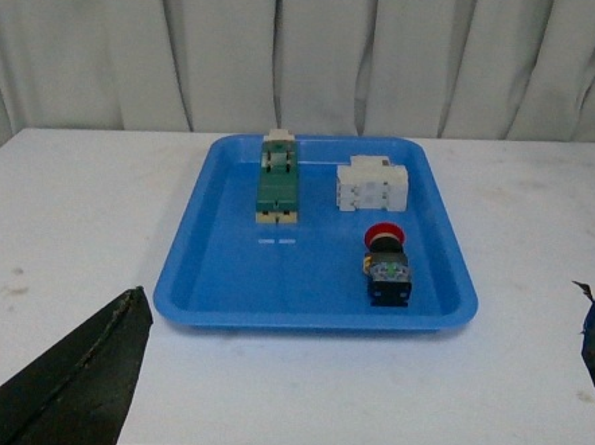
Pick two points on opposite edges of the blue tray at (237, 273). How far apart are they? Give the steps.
Physical size ≈ 26.4 cm
Edge pixels: (178, 230), (454, 235)
Size in the image = √((454 - 178)² + (235 - 230)²) = 276 px
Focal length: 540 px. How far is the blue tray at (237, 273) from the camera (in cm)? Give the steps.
Distance = focal length · physical size / size in the image = 540 · 26.4 / 276 = 51.7 cm
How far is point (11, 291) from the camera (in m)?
0.483
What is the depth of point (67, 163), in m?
0.681
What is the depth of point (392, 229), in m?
0.517
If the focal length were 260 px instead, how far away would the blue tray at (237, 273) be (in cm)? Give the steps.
Distance = focal length · physical size / size in the image = 260 · 26.4 / 276 = 24.9 cm
